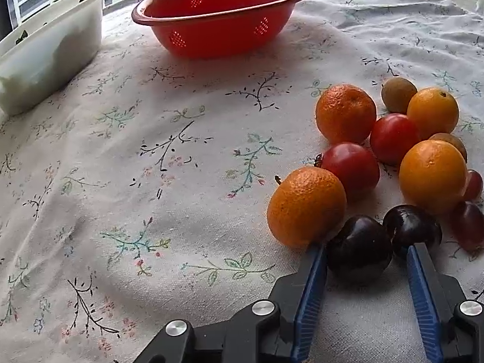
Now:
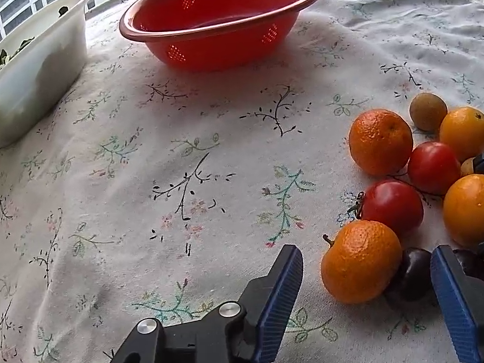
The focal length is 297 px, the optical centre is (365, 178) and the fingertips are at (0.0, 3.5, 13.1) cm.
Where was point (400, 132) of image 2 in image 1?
[361, 104]
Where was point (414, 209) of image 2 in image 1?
[369, 170]
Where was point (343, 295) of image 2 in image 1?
[280, 231]
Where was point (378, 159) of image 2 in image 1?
[337, 125]
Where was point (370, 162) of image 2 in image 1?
[331, 128]
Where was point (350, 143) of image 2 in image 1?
[317, 113]
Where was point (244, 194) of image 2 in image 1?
[217, 154]
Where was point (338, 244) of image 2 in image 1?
[283, 182]
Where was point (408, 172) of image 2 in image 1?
[370, 144]
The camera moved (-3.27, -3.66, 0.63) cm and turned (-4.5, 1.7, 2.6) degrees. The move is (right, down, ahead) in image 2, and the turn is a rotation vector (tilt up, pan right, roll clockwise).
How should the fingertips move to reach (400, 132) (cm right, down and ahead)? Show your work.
Same point in image 1: (361, 104)
Lens distortion: small
Corrected for the turn = (361, 104) rotated by (4.5, -1.7, -2.6) degrees = (348, 79)
Parallax in y = 79 - 132 = -53 px
Pixels from centre = 79 - 178 = -99 px
Depth = (focal length * move down - pixels from centre * move ahead) / parallax = (297 * (-3.66) - (-99) * 0.63) / (-53) = (-1087.02 - (-62.37)) / (-53) = -1024.65 / (-53) = 19.3 cm
Right of the camera = (x - centre x) * depth / focal length = (400 - 365) * 19.3 / 297 = 2.3 cm
Down from the camera = (y - centre y) * depth / focal length = (132 - 178) * 19.3 / 297 = -3.0 cm
From the fingertips = (right, down, depth) - fingertips = (2.3, -3.0, 19.3) - (0.0, 3.5, 13.1) = (2.3, -6.5, 6.2) cm
Between the fingers? no
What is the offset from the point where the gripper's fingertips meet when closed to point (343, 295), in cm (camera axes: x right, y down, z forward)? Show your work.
Same point in image 1: (280, 231)
Lens distortion: small
Corrected for the turn = (280, 231) rotated by (4.5, -1.7, -2.6) degrees = (273, 212)
Parallax in y = 212 - 295 = -83 px
Pixels from centre = 212 - 178 = 34 px
Depth = (focal length * move down - pixels from centre * move ahead) / parallax = (297 * (-3.66) - 34 * 0.63) / (-83) = (-1087.02 - 21.42) / (-83) = -1108.44 / (-83) = 13.4 cm
Right of the camera: about -1.1 cm
Down from the camera: about 5.6 cm
From the fingertips = (right, down, depth) - fingertips = (-1.1, 5.6, 13.4) - (0.0, 3.5, 13.1) = (-1.1, 2.1, 0.3) cm
Between the fingers? no
